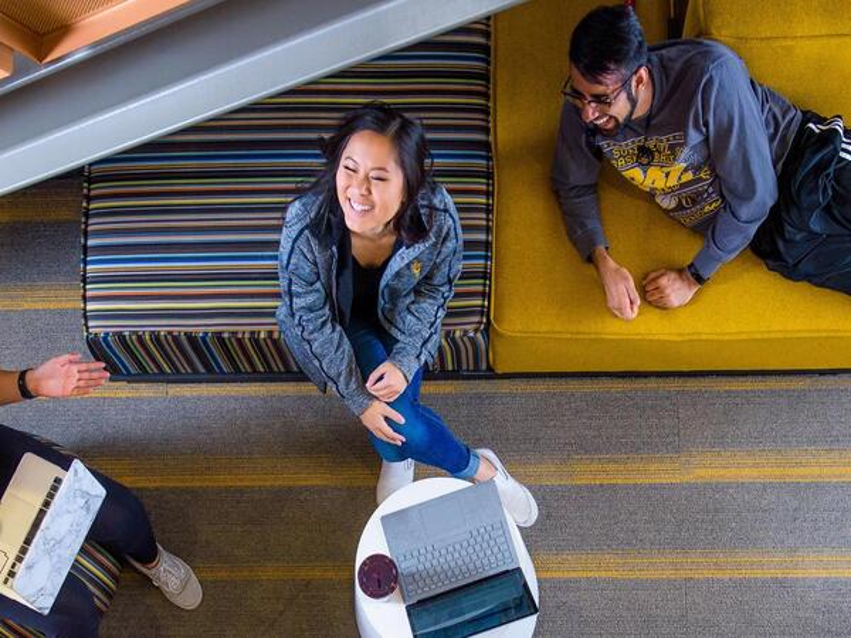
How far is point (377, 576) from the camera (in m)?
1.979
